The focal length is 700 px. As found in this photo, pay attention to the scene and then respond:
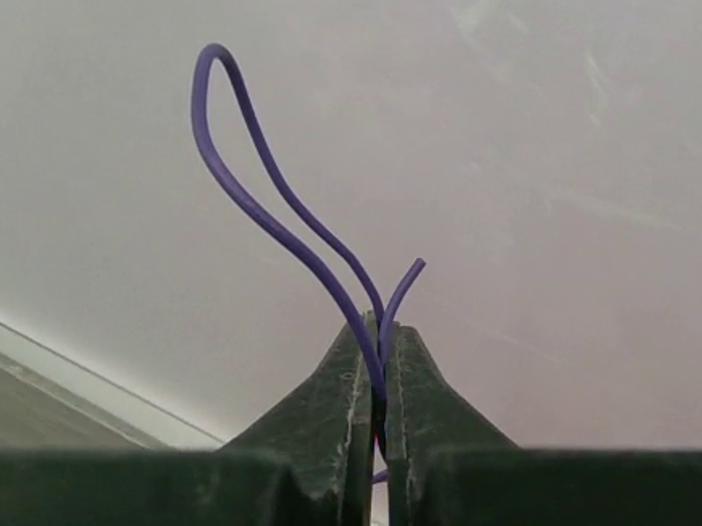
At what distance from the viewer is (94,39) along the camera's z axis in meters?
0.315

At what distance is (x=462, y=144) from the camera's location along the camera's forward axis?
0.250 meters

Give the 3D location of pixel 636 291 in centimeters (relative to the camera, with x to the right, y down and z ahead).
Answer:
(10.6, 1.1, 25.3)

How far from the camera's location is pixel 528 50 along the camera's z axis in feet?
0.706

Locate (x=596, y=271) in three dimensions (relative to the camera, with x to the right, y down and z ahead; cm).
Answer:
(9.2, 0.3, 25.6)

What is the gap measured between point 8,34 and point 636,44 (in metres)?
0.291

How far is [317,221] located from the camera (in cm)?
29.8

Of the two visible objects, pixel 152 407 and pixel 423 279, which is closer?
pixel 423 279

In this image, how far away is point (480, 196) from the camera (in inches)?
10.29

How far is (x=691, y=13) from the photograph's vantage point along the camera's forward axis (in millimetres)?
184

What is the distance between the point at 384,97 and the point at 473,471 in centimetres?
23.2

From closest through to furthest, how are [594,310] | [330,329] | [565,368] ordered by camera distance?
[594,310]
[565,368]
[330,329]

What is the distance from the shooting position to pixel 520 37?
0.703 feet

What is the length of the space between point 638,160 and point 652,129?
12 mm

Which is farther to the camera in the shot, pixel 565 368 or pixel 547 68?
pixel 565 368

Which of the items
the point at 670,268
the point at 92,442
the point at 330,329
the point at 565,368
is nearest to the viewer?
the point at 670,268

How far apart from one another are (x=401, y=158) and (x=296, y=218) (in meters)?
0.072

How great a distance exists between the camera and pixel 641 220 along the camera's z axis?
0.763 feet

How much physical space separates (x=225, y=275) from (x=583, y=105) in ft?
0.742

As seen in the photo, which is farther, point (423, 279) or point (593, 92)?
point (423, 279)

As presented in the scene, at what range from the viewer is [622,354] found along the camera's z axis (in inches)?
10.86

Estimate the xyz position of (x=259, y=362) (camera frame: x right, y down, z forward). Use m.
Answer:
(-0.055, 0.060, 0.427)

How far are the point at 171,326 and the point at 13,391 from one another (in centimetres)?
18.3
